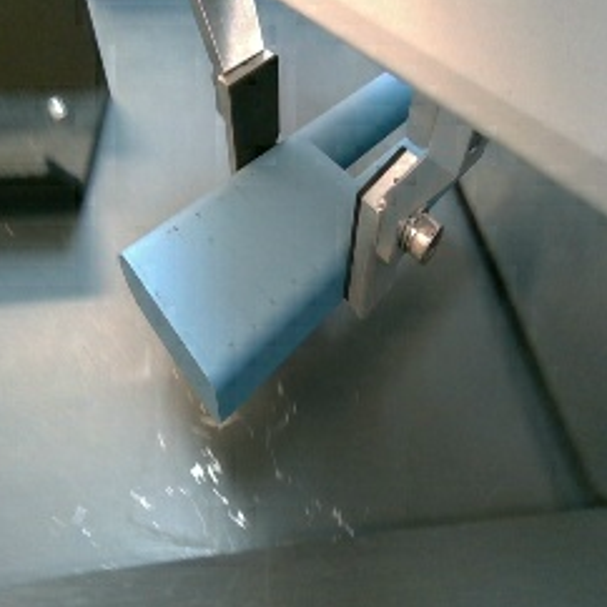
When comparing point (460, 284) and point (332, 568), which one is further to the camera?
point (460, 284)

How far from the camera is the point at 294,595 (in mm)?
107

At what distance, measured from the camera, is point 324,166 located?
15.1 cm

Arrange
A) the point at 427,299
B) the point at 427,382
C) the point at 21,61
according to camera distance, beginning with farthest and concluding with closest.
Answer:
the point at 21,61 > the point at 427,299 > the point at 427,382

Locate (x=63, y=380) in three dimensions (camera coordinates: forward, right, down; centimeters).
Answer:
(15.5, -9.8, 2.4)

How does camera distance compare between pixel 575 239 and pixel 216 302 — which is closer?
pixel 216 302

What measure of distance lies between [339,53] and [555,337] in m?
0.216

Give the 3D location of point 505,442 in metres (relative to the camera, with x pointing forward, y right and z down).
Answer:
(0.155, 0.079, 0.041)

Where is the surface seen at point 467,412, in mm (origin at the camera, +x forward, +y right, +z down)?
(160, 66, 33)

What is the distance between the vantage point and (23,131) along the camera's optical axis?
220mm

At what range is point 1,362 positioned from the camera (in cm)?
15.7

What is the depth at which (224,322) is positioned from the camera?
0.371ft

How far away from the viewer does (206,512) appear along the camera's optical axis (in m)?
0.135

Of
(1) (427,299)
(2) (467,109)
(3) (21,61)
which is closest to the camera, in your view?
(2) (467,109)

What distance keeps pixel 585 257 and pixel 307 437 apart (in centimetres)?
12.5

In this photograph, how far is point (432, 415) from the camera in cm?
15.8

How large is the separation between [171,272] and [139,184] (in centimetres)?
11.5

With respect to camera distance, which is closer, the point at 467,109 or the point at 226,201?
the point at 467,109

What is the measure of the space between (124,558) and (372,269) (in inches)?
4.28

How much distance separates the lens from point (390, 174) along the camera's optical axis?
11.6cm

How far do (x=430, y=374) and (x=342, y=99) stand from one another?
16.3cm

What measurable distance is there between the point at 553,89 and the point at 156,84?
10.35 inches

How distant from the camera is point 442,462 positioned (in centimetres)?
14.9
